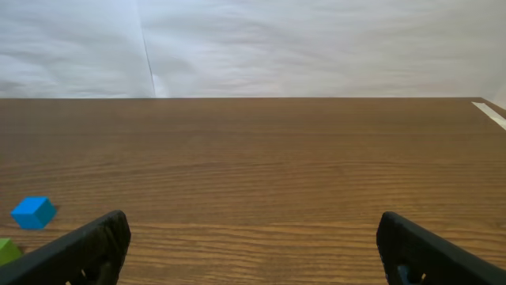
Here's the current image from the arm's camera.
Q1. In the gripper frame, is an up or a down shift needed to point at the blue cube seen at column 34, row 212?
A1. down

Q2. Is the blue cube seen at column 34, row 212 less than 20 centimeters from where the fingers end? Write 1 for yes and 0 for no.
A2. 0

